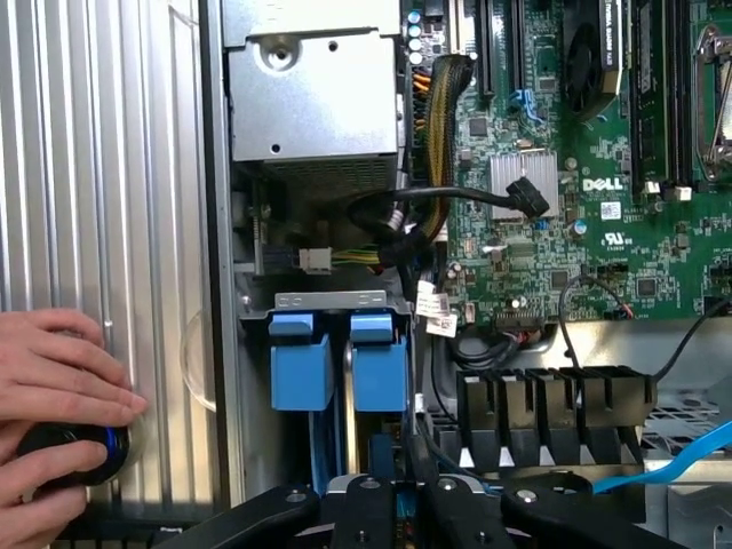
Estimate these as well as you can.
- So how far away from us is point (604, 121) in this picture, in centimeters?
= 28.7
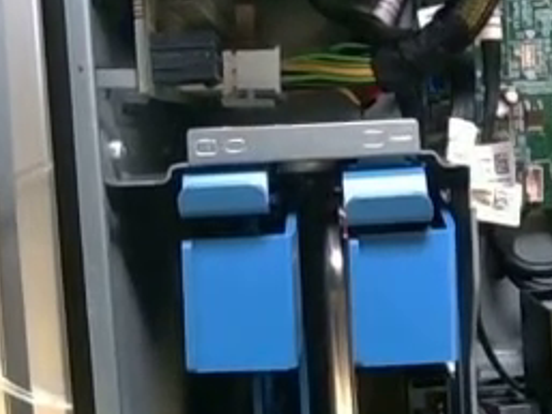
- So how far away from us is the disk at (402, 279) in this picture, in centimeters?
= 15.5
